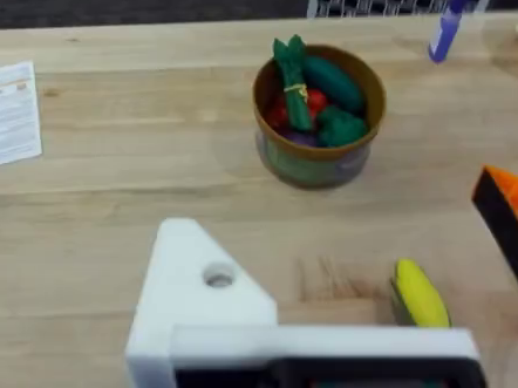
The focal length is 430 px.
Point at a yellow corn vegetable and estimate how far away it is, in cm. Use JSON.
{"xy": [420, 294], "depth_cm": 43.0}
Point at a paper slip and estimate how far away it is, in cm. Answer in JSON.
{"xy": [1, 113], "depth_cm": 61.2}
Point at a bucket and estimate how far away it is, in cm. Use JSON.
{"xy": [317, 113], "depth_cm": 51.6}
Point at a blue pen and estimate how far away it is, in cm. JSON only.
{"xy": [451, 19], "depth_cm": 60.8}
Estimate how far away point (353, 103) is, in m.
0.511
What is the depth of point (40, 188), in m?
0.541
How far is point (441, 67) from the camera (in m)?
0.649
